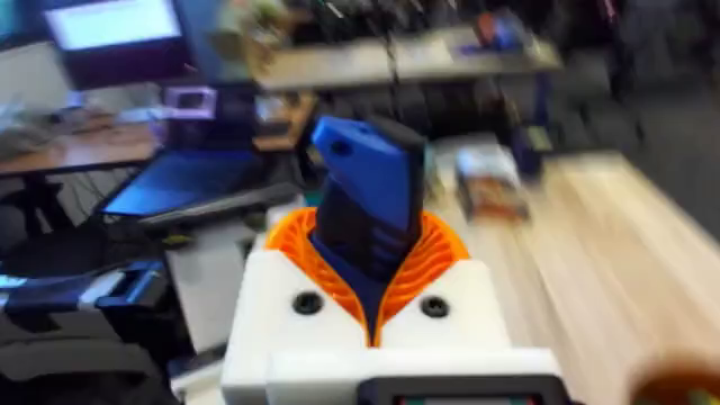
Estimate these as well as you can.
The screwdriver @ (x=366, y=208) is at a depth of 15 centimeters.
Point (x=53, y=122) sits 195 centimeters from the camera.
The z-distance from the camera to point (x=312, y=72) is 222 centimeters.
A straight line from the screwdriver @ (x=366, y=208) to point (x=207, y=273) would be 25 centimeters long.
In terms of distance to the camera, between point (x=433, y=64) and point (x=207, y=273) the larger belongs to point (x=433, y=64).
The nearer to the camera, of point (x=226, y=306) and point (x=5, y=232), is point (x=226, y=306).
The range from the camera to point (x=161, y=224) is 33 centimeters.
